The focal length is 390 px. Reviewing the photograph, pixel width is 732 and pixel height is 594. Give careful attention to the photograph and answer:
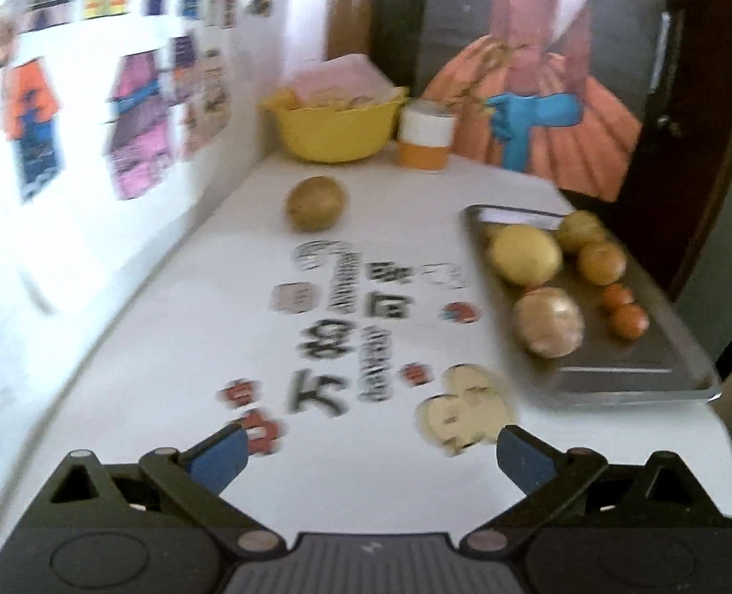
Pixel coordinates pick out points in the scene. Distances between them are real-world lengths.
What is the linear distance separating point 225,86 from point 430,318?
0.347m

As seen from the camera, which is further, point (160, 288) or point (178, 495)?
point (160, 288)

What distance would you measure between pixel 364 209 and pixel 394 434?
296mm

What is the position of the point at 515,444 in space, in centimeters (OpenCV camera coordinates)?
(5.0, 4.8, 11.5)

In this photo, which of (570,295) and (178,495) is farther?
(570,295)

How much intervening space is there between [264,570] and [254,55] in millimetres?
575

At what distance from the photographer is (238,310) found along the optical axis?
0.279 metres

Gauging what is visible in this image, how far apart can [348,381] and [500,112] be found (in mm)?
837

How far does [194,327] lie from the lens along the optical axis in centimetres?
26.0

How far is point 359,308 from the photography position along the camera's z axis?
0.965 ft

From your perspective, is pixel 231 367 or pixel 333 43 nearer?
pixel 231 367

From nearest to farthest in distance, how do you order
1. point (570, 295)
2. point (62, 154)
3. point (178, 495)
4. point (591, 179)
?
1. point (178, 495)
2. point (62, 154)
3. point (570, 295)
4. point (591, 179)

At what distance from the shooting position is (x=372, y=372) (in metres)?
0.242

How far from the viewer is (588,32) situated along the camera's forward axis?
65.4cm

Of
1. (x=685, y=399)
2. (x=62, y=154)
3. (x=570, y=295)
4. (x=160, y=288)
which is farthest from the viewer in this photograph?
(x=570, y=295)

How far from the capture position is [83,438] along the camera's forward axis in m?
0.172

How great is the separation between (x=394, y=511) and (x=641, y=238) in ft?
3.742

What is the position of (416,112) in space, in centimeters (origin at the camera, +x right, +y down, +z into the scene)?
(7.2, -27.0, 51.8)

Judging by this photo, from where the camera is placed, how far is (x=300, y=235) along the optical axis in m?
0.380

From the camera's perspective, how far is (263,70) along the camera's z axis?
50.4cm

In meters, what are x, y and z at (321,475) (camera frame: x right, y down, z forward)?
(-0.023, 0.089, 0.180)

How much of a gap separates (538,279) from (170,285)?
0.314m

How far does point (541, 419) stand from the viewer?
0.718ft
